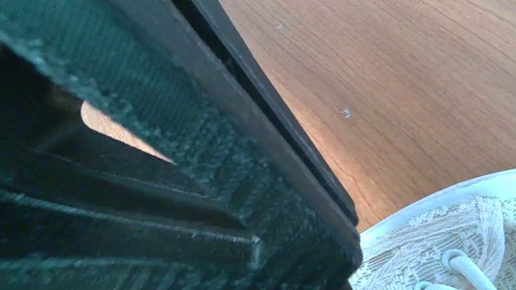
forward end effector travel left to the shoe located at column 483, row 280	0.017 m.
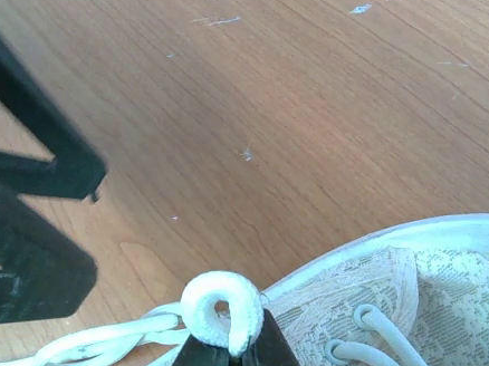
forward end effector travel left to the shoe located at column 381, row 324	0.031 m.
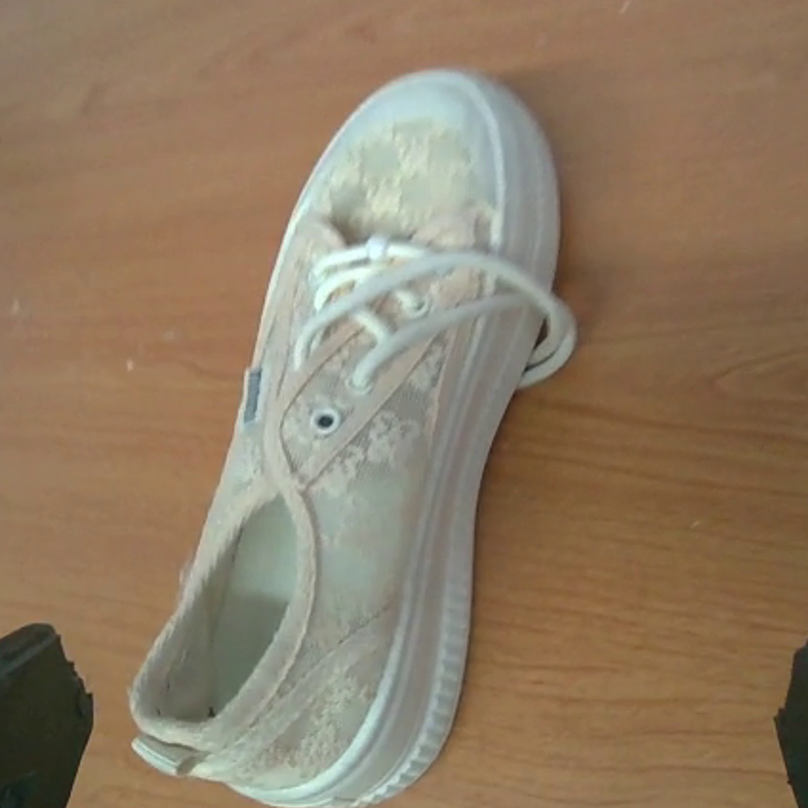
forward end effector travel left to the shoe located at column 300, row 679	0.063 m.
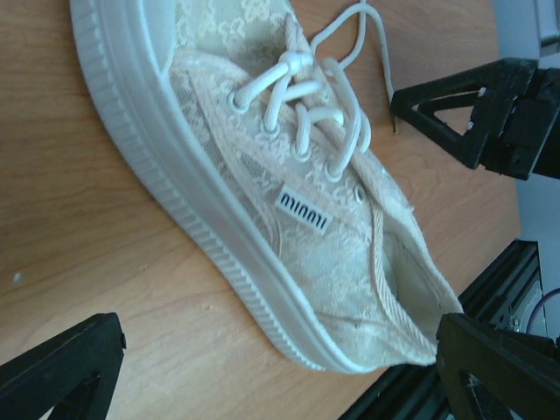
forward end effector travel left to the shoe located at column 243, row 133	0.061 m.
